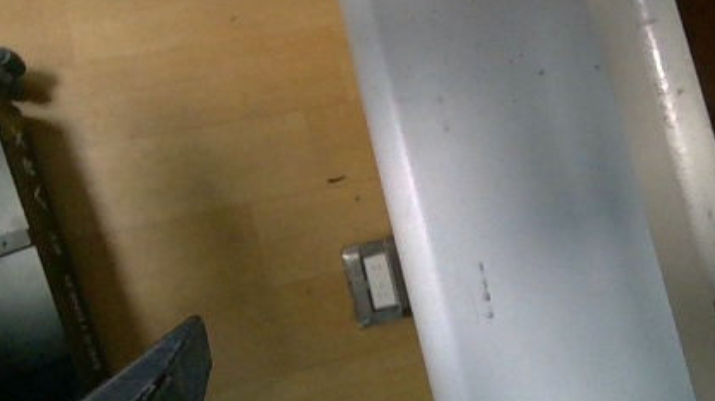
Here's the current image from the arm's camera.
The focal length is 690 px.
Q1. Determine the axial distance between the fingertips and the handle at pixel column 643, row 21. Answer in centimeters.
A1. Approx. 2.3 cm.

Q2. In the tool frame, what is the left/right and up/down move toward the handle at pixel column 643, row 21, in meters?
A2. Right: 0.025 m and up: 0.040 m.

